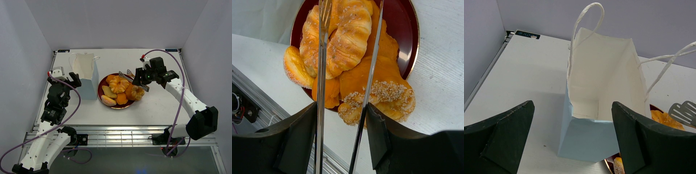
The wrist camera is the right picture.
### From the spot at pixel (x=564, y=6), how far is the bag @ (x=572, y=108)?
20.5 inches

### Depth estimate for the bag @ (x=572, y=108), please.
7.4 inches

### I'm trying to figure out if the spot at pixel (x=525, y=120) or the bread @ (x=665, y=119) is closer to the camera. Which?
the spot at pixel (x=525, y=120)

